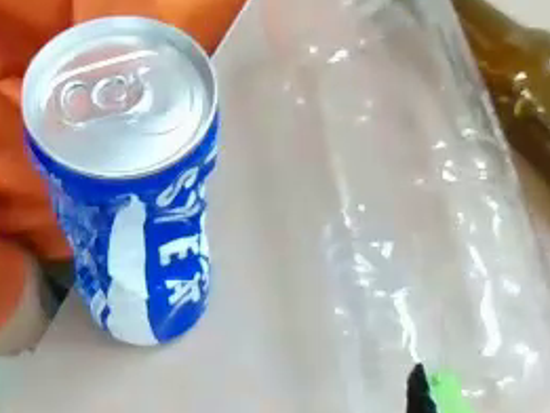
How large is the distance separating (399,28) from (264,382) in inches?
6.68

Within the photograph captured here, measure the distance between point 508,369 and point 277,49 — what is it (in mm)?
202

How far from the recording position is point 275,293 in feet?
1.021

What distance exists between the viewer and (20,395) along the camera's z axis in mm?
277

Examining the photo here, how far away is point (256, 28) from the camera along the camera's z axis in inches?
14.93

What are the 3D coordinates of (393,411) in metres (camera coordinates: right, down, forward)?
(0.047, 0.078, 0.285)

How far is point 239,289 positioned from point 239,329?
1.7 cm

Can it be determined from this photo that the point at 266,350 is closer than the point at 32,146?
No

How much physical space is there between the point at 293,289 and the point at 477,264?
8.2cm

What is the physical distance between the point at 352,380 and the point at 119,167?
5.68 inches

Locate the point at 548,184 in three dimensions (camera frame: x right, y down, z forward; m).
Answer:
(0.131, -0.010, 0.350)

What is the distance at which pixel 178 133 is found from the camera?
0.192 m

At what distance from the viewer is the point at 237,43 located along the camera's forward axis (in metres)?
0.373

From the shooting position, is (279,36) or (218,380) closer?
(218,380)

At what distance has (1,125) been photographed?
0.359m

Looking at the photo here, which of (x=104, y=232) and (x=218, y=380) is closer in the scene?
(x=104, y=232)

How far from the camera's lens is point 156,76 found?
199 mm

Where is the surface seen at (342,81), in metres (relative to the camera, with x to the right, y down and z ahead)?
(0.032, -0.057, 0.347)

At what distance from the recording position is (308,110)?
349mm

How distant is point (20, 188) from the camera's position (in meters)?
0.391

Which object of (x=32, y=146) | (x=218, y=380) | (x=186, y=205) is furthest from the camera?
(x=218, y=380)

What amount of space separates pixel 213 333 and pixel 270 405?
3.7 cm

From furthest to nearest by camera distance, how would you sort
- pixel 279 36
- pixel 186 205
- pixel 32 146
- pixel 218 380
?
pixel 279 36, pixel 218 380, pixel 186 205, pixel 32 146
